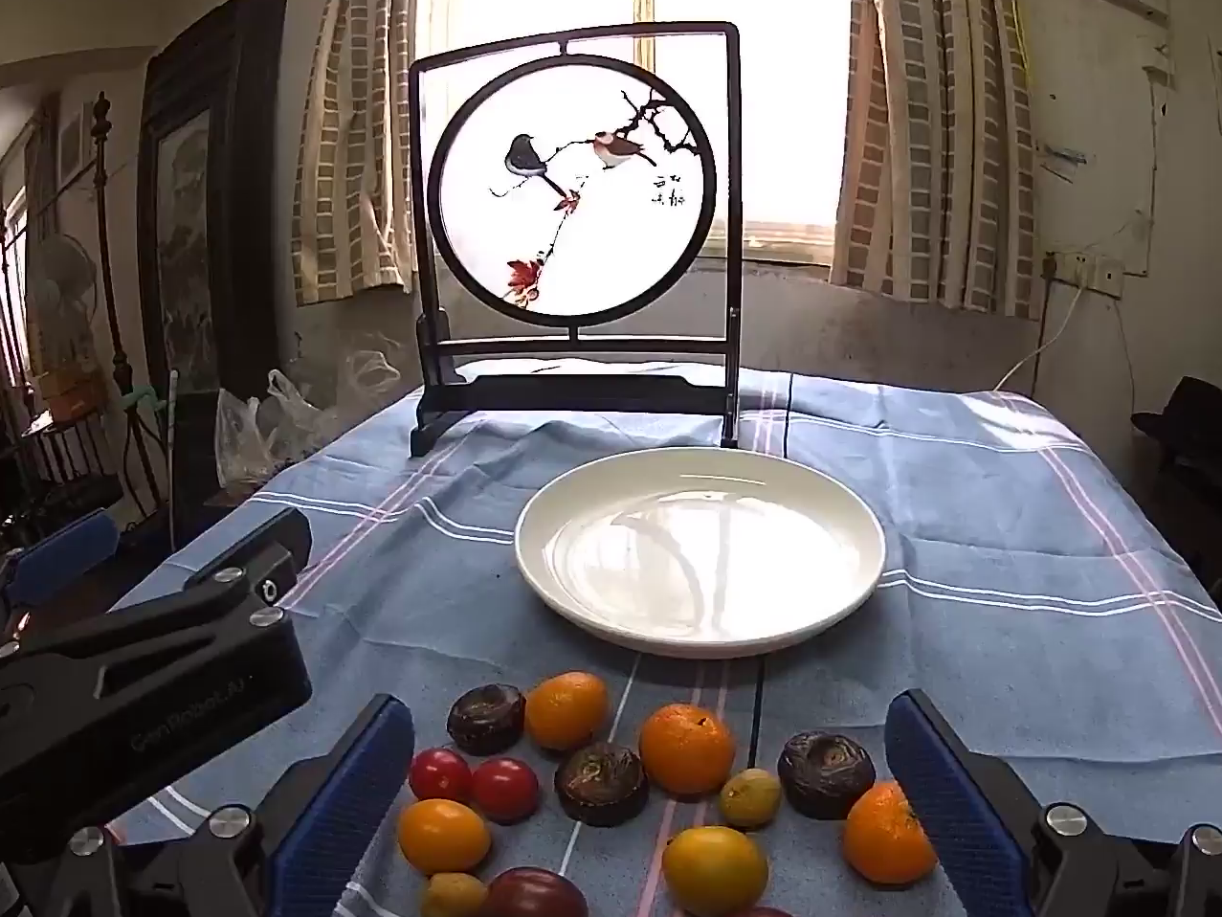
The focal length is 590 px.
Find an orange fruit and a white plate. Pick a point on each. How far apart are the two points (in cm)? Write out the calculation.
Orange fruit: pixel (682, 746), depth ~ 24.4 cm
White plate: pixel (693, 550), depth ~ 42.3 cm
Difference in the image plane ~ 8.1 cm
Depth difference = 42.3 - 24.4 = 17.9 cm
Straight-line distance = sqrt(difference in the image plane**2 + depth difference**2) = sqrt(8.1**2 + 17.9**2) = 19.6 cm
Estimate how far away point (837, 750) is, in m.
0.249
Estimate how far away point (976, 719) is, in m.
0.278
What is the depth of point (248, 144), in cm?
105.7
